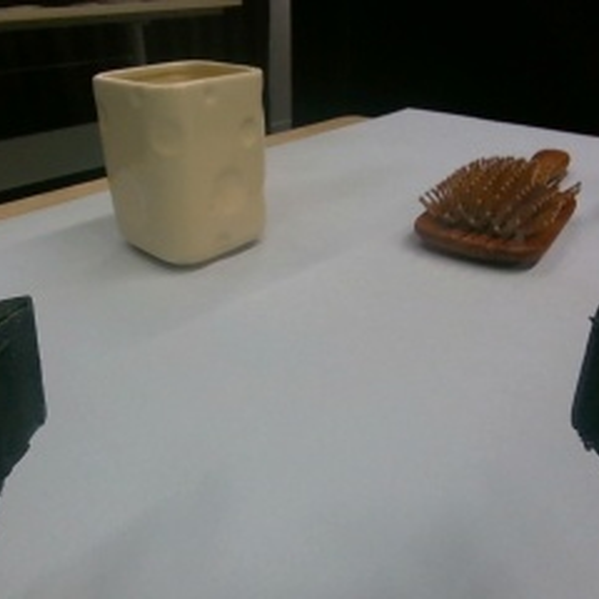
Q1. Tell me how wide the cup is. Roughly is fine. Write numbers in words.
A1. Ten centimetres.

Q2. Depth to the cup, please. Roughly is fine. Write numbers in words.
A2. Twenty-nine centimetres.

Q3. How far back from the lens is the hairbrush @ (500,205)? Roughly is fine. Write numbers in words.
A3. Thirty-five centimetres.

